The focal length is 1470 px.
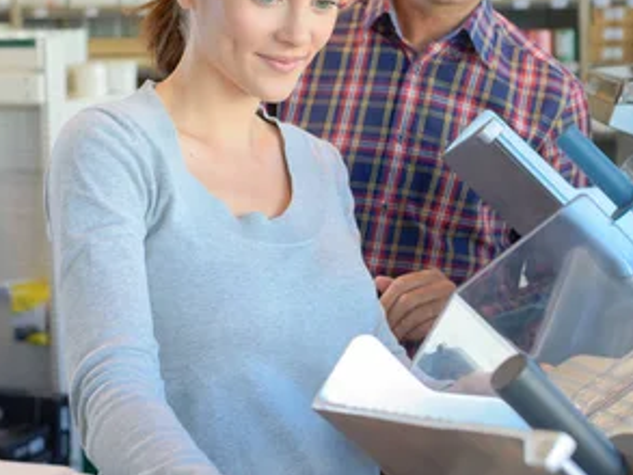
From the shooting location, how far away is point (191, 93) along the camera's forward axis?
139cm

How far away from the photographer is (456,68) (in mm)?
2269

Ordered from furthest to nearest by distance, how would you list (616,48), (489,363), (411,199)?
(616,48) > (411,199) > (489,363)

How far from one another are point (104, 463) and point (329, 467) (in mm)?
308

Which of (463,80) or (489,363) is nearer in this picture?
(489,363)

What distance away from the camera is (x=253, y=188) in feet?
4.57

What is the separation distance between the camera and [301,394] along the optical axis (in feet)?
4.34

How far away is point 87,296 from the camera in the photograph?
1168 millimetres

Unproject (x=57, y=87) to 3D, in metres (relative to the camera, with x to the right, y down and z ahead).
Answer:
(-0.85, -0.49, 4.86)

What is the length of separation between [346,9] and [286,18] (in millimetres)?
1061

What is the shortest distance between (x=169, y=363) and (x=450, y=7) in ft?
3.66

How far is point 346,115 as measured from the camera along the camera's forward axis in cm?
228

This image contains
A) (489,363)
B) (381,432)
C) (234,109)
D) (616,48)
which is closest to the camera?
(381,432)

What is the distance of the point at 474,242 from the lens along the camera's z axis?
2215mm

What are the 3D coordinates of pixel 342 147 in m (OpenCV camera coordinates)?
(0.04, -0.14, 2.27)

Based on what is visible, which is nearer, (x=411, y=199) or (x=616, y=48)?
(x=411, y=199)

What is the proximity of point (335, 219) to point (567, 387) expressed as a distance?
428mm

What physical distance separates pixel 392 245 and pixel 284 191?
82 cm

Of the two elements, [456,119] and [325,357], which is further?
[456,119]

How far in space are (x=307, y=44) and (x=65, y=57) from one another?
3.81 metres

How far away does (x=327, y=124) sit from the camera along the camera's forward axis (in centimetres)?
229

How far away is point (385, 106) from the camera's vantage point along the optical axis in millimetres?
2258

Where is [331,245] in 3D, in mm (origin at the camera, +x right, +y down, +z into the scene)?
(14, 7, 1392)
